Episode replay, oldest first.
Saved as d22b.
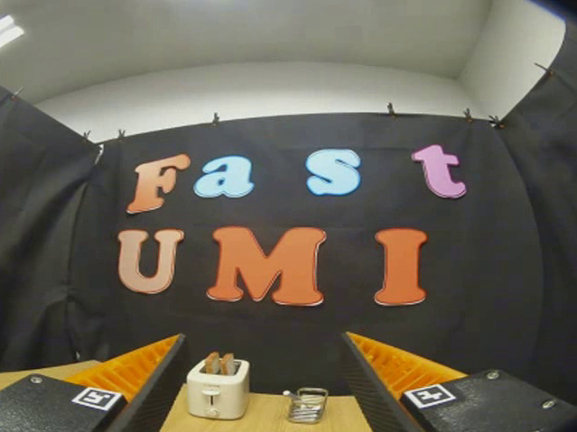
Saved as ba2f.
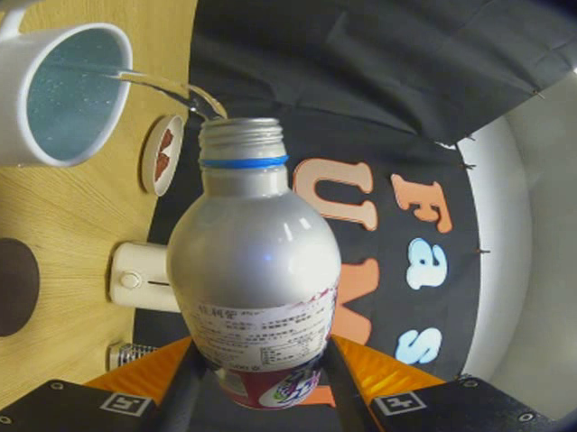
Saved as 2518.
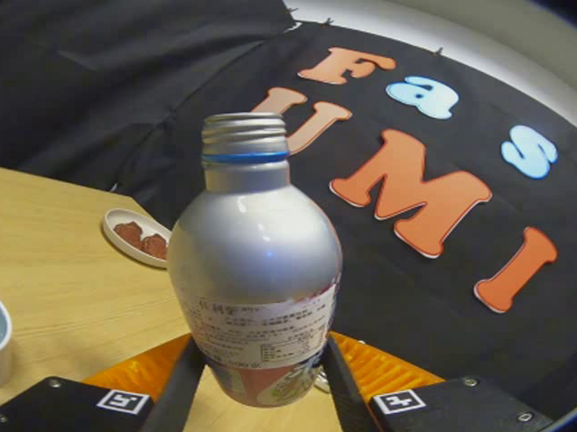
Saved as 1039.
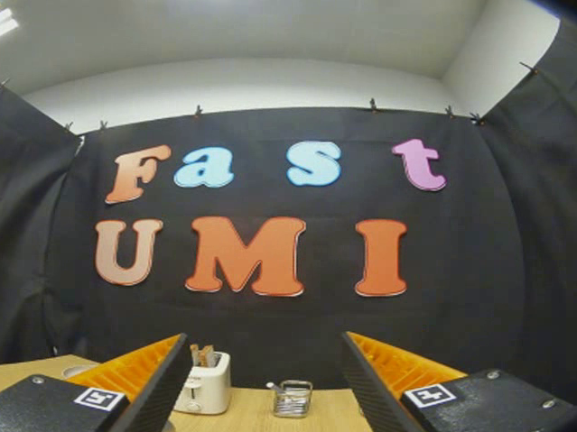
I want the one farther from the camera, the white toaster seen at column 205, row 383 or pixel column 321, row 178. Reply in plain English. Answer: Of the white toaster seen at column 205, row 383 and pixel column 321, row 178, the one farther from the camera is pixel column 321, row 178.
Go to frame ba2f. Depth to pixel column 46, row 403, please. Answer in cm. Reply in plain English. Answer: The camera is separated from pixel column 46, row 403 by 4.8 cm.
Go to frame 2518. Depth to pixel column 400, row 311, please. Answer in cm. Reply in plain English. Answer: Relative to the camera, pixel column 400, row 311 sits at a depth of 72.9 cm.
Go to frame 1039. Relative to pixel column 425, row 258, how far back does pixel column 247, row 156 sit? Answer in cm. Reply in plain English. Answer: Taking pixel column 425, row 258 as the reference, pixel column 247, row 156 is farther away by 14.4 cm.
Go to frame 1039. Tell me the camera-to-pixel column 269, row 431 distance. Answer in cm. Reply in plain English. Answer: Measured from the camera, pixel column 269, row 431 is 49.3 cm away.
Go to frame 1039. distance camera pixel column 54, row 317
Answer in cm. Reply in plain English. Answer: In camera coordinates, pixel column 54, row 317 has a depth of 80.6 cm.
